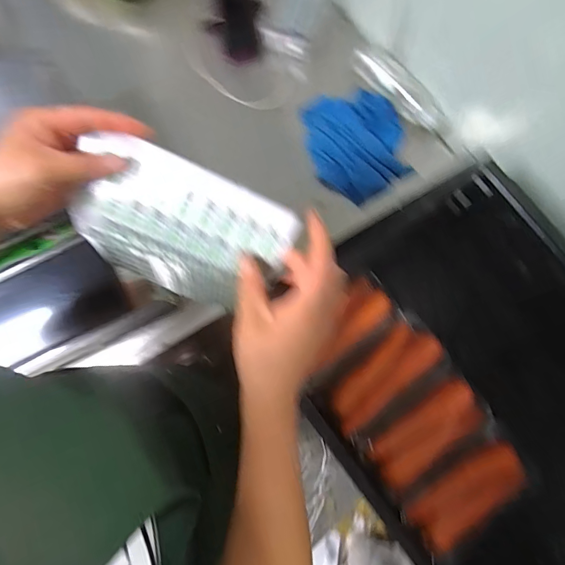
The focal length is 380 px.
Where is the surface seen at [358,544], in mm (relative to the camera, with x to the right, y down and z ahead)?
(247, 847, 1240)

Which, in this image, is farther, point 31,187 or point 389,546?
point 389,546

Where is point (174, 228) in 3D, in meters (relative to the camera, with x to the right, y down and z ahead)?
(-0.095, -0.048, 0.337)

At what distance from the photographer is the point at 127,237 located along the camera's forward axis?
1.183ft

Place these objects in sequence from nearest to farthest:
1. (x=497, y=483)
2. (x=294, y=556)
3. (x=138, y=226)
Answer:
(x=294, y=556), (x=138, y=226), (x=497, y=483)

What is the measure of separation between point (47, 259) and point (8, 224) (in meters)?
0.288

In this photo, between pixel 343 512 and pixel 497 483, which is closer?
pixel 497 483

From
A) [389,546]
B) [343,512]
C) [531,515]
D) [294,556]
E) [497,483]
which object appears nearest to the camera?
[294,556]

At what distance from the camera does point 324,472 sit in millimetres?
1312

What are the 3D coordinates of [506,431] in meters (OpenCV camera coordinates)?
(0.422, 0.281, 0.721)

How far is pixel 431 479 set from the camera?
0.607 metres

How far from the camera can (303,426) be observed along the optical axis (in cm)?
134.7

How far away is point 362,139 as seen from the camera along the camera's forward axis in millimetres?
685

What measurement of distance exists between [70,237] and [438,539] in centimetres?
71.8

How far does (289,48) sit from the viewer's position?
72.0cm

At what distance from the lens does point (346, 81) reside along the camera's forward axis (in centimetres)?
73.6

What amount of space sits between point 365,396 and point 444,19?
24.78 inches

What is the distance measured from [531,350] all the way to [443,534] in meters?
0.366

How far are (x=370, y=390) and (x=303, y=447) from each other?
836 mm

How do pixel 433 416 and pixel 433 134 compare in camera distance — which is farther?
pixel 433 134

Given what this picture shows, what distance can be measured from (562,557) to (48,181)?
2.795 feet

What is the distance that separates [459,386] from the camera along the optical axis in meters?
0.617

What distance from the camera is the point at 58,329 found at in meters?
0.575
